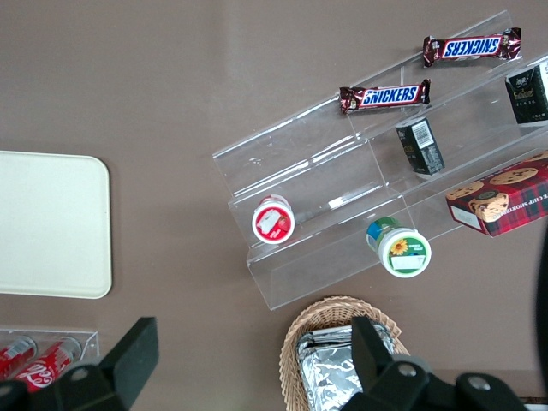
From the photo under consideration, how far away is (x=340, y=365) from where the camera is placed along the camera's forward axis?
528mm

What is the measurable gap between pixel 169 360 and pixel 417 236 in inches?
20.36

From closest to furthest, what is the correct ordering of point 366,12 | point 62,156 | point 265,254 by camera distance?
point 265,254, point 366,12, point 62,156

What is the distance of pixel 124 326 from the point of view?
0.642 metres

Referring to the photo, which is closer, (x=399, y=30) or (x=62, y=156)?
(x=399, y=30)

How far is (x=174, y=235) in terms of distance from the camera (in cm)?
58.8

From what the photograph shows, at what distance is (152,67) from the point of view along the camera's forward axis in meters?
0.540

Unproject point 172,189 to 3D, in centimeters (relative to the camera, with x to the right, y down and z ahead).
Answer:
(-18.0, -2.3, 57.4)

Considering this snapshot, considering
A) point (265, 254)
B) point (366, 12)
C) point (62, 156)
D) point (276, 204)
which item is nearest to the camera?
point (276, 204)

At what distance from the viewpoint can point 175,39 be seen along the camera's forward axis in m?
0.531

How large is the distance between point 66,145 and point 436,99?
1.979 ft

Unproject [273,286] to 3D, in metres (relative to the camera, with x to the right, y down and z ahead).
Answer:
(-0.009, 0.130, 0.530)

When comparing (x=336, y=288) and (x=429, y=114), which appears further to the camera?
(x=336, y=288)

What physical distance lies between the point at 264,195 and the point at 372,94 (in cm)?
22.5

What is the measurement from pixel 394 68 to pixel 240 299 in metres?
0.461

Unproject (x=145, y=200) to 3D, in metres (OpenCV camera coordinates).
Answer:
(-0.228, -0.004, 0.579)

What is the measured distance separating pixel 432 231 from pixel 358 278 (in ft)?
0.495

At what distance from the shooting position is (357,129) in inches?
21.44

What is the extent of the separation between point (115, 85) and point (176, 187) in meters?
0.187

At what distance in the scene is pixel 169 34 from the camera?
530mm

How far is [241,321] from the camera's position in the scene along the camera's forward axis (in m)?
0.614

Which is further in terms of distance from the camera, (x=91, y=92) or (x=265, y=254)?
(x=91, y=92)

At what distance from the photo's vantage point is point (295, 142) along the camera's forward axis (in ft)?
1.807
